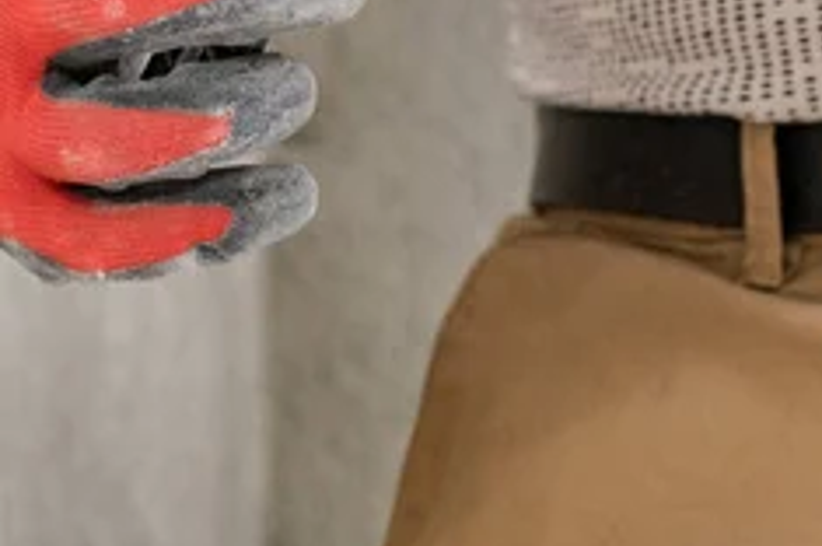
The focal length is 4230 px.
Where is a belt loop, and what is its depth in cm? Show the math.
Location: (760, 208)
Endpoints: (753, 120), (767, 292)
Span in the image = √((767 - 753)² + (292 - 120)²) = 173 px
Actual span ≈ 5.4 cm
Distance from the camera = focal length · actual span / span in the image = 4230 · 5.4 / 173 = 132.0 cm
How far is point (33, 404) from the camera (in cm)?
149.8
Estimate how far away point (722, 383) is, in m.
1.322
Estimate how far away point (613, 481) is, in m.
1.323
